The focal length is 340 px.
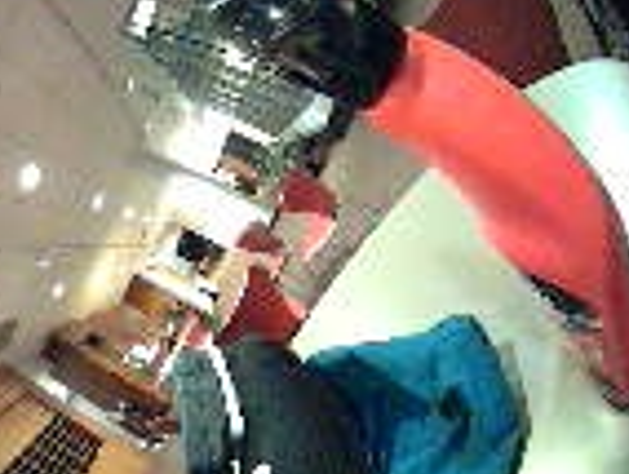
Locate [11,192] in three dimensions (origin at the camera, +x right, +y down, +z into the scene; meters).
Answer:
(-2.674, -0.540, 2.334)

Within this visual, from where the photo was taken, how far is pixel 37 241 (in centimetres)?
312.6

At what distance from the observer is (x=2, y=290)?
2.66 m

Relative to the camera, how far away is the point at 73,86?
2800 millimetres

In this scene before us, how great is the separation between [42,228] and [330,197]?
324.4 centimetres

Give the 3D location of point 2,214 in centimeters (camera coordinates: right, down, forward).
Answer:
(-278.0, -32.3, 229.3)

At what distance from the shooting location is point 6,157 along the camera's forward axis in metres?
2.12

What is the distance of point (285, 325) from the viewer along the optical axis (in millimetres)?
1714

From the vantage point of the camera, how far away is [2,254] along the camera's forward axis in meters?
2.48

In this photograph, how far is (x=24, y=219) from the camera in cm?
271.1

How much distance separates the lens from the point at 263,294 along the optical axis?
5.367ft

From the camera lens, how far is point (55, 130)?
2.75 m

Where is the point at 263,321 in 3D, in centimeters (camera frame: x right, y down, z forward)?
(-22.0, 38.8, 163.0)
